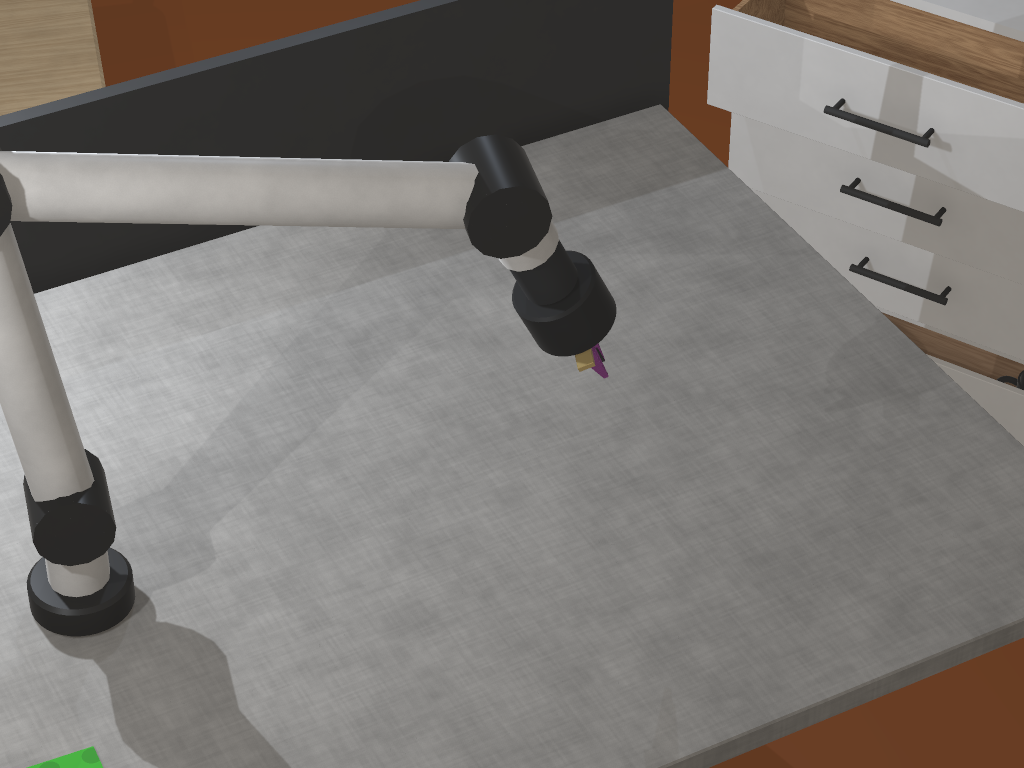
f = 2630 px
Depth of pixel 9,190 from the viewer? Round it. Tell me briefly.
It's about 2.2 m away.

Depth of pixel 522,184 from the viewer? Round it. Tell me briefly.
It's about 2.3 m away.

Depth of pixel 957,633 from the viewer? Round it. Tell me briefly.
It's about 2.5 m away.

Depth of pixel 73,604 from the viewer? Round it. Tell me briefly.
It's about 2.5 m away.

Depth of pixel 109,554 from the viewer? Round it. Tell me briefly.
It's about 2.5 m away.

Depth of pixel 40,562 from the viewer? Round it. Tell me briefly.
It's about 2.5 m away.

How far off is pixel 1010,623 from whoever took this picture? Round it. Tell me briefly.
Maybe 2.5 m.

